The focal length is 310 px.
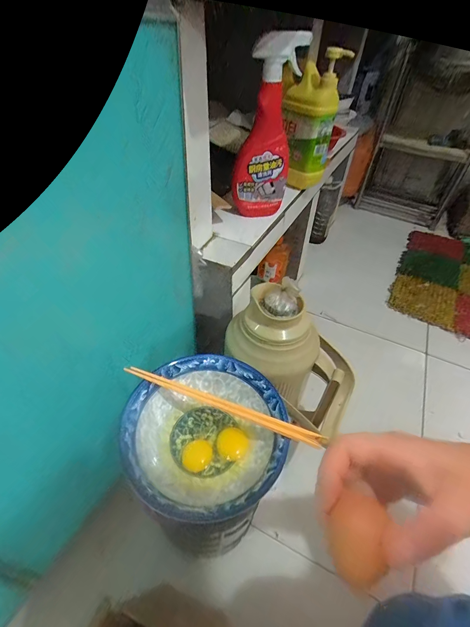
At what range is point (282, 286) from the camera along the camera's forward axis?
0.427 metres

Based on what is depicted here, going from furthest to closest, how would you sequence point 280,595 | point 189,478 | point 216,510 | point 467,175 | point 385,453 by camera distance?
point 467,175 > point 280,595 > point 189,478 > point 216,510 > point 385,453

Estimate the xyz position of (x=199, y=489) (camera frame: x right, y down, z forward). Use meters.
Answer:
(-0.038, 0.188, 0.331)

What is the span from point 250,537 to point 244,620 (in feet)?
0.359

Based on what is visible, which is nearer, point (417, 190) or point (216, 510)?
point (216, 510)

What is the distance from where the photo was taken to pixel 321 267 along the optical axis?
1.324m

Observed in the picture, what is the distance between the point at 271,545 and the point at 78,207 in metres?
0.607

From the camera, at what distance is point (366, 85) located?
0.925 meters

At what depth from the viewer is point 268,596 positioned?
0.504 meters

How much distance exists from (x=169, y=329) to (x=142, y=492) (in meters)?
0.249

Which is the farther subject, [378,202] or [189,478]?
[378,202]

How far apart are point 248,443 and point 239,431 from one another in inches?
0.70

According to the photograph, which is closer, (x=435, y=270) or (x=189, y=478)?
(x=189, y=478)

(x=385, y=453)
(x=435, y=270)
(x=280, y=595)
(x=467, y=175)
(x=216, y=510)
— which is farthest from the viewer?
(x=467, y=175)

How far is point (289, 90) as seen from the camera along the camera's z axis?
0.586m

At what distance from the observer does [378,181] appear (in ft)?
4.965

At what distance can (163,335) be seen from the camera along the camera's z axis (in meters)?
0.486

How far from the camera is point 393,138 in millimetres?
1140

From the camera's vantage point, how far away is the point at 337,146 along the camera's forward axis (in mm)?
856

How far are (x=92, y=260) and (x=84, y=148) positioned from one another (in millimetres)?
129

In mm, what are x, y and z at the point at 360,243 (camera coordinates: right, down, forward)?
(511, -283, 1257)

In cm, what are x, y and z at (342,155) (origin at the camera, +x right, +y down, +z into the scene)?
(33.7, -49.2, 96.7)

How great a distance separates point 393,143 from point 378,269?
478 millimetres
